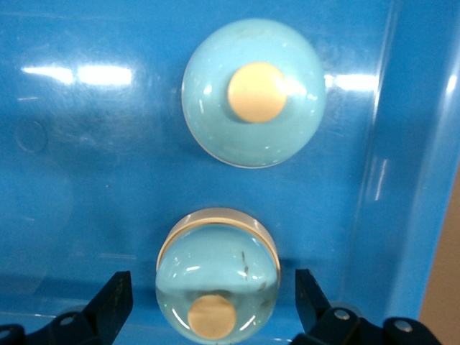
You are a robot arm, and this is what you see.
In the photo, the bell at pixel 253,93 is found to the right of the gripper.
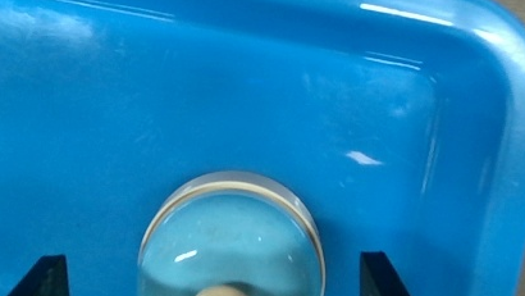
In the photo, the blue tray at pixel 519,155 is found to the right of the gripper.
